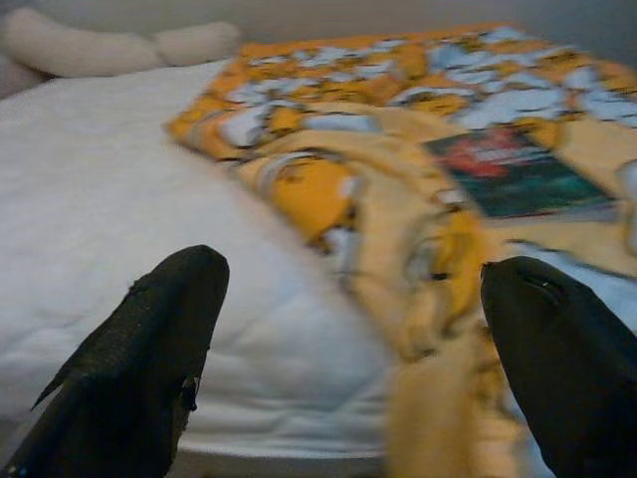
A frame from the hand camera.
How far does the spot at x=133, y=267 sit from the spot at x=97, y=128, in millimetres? About 574 millimetres.
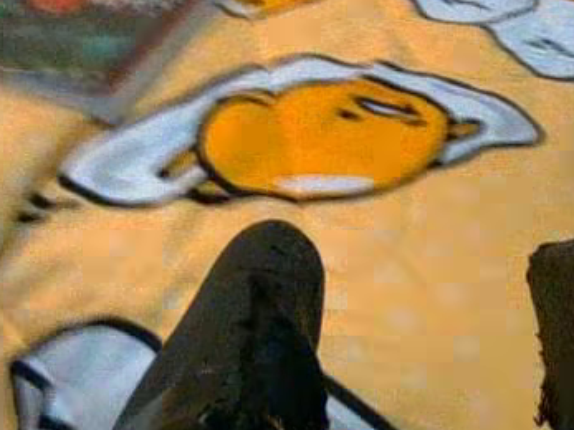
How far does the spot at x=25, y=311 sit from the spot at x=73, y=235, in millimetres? About 43 millimetres.
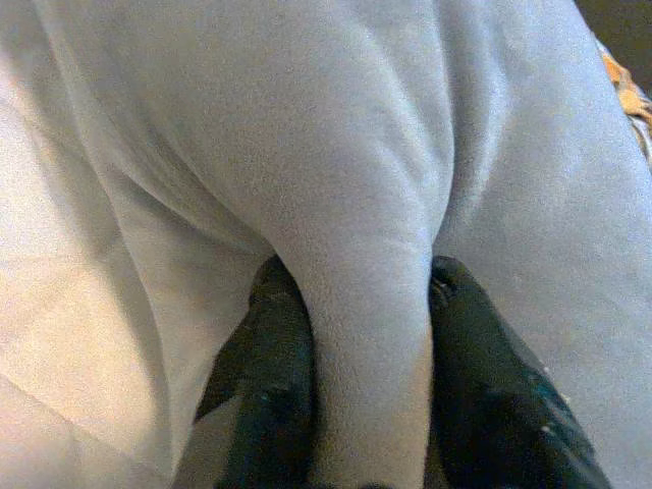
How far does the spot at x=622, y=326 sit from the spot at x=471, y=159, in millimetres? About 55 millimetres.
